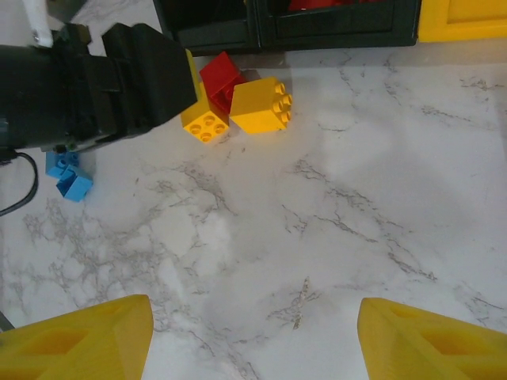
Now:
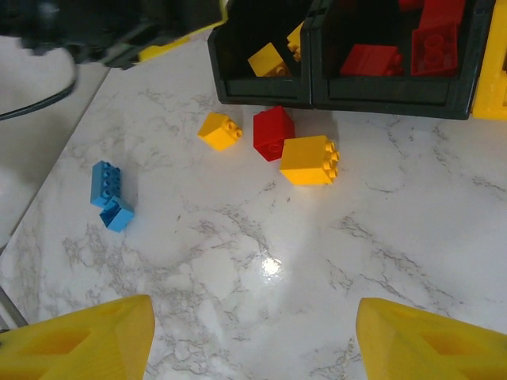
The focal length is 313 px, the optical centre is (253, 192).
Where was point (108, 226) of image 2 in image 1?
[65, 195]
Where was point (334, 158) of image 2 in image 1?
[286, 102]
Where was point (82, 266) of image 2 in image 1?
[44, 240]
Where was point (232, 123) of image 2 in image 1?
hidden
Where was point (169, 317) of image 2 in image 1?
[130, 280]
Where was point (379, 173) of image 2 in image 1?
[332, 113]
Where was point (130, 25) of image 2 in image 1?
moved
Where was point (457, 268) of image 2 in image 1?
[407, 198]
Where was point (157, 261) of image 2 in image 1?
[117, 226]
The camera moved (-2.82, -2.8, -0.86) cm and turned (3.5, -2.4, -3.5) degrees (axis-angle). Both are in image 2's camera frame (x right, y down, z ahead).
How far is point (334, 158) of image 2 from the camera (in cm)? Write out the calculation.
Match in image 1: (286, 102)
Lens distortion: small
Corrected for the turn = (286, 102) rotated by (-3.5, 2.4, 3.5) degrees = (304, 124)
Disparity in y = 124 - 158 = -34 px
Pixels from centre = 124 - 192 = -68 px
Depth = (focal length · move down - pixels from centre · move ahead) / disparity = (313 · (-2.8) - (-68) · (-0.86)) / (-34) = (-876.4 - 58.48) / (-34) = -934.88 / (-34) = 27.5 cm
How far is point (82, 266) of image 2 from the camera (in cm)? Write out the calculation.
Match in image 1: (44, 240)
Lens distortion: small
Corrected for the turn = (44, 240) rotated by (-3.5, 2.4, 3.5) degrees = (57, 246)
Disparity in x = 57 - 82 = -25 px
Pixels from centre = 57 - 253 = -196 px
Depth = (focal length · move right - pixels from centre · move ahead) / disparity = (313 · (-2.82) - (-196) · (-0.86)) / (-25) = (-882.66 - 168.56) / (-25) = -1051.22 / (-25) = 42.0 cm
